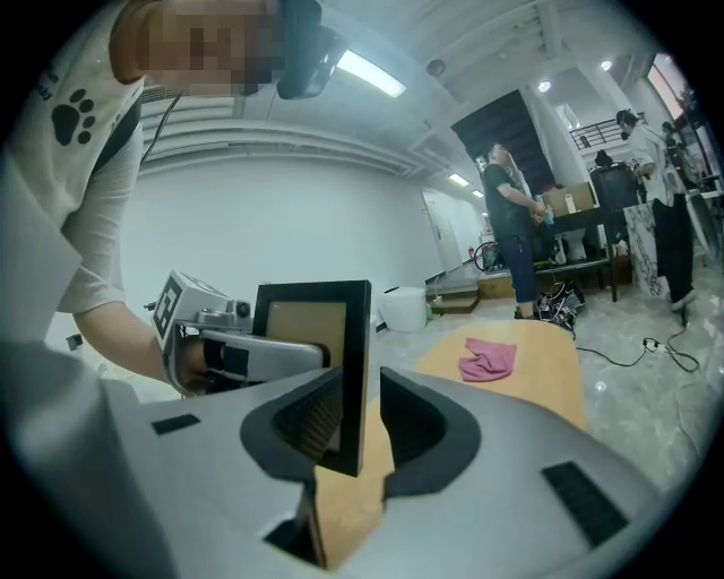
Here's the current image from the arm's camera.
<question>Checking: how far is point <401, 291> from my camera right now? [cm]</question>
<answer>That's 209.3 cm.</answer>
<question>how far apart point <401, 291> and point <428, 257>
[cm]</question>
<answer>Close to 147.5 cm.</answer>
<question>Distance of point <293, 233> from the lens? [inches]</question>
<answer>About 68.3 in from the camera.</answer>
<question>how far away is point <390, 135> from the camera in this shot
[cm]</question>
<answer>Looks like 212.4 cm.</answer>
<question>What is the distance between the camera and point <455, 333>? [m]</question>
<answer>About 0.672 m.</answer>
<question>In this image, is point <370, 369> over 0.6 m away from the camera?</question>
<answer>yes</answer>
